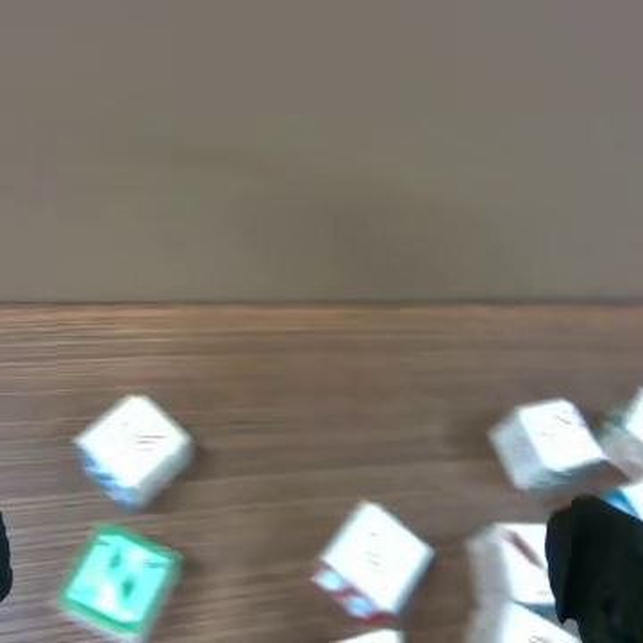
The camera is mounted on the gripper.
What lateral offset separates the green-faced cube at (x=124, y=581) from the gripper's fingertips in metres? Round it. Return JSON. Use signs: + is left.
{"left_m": 0.06}

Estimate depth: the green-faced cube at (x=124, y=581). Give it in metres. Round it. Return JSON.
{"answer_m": 0.20}

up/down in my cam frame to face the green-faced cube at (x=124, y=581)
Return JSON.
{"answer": "down"}

